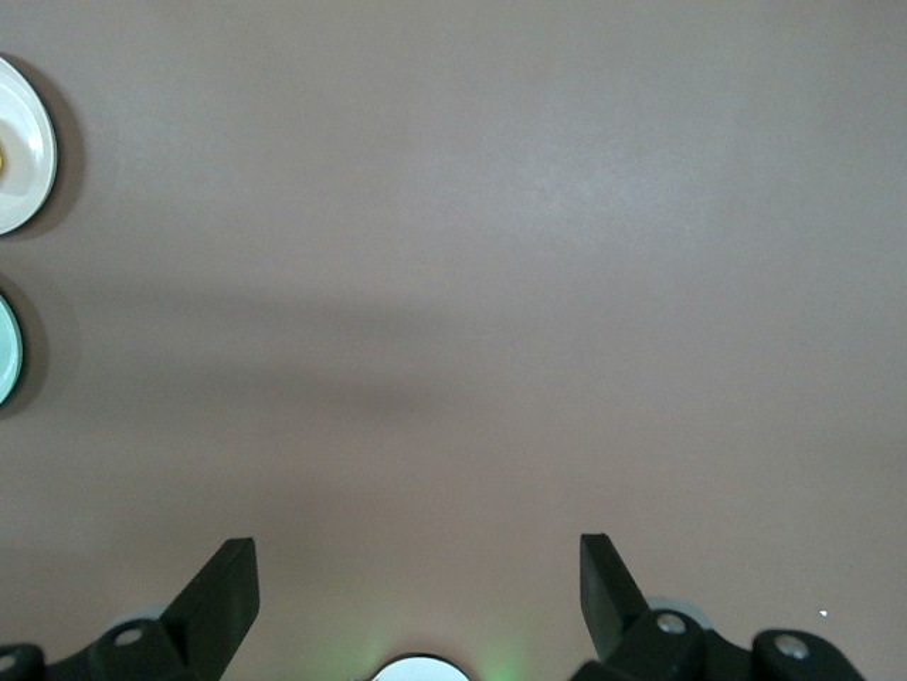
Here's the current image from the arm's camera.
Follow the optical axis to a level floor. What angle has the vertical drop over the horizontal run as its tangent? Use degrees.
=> about 79 degrees
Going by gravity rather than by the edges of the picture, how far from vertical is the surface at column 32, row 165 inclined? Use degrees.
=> about 81 degrees
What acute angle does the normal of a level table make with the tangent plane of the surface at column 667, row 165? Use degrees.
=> about 90 degrees
